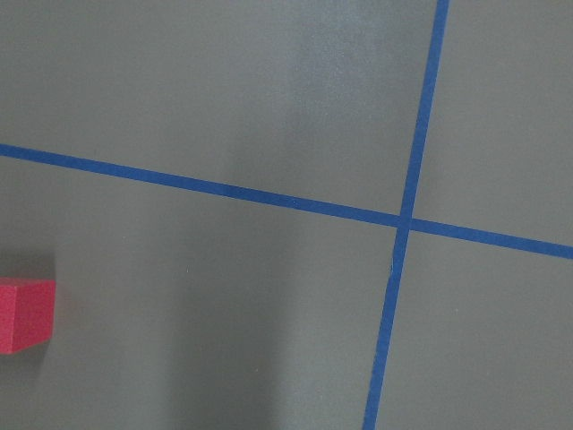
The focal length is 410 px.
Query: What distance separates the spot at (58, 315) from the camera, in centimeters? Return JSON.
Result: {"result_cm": 35.2}
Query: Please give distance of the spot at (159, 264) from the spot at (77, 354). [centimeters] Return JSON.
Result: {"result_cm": 10.3}
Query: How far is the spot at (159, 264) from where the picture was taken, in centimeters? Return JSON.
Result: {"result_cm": 35.1}
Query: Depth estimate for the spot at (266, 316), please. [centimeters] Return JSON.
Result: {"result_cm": 34.7}
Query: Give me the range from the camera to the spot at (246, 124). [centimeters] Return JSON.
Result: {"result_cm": 35.4}
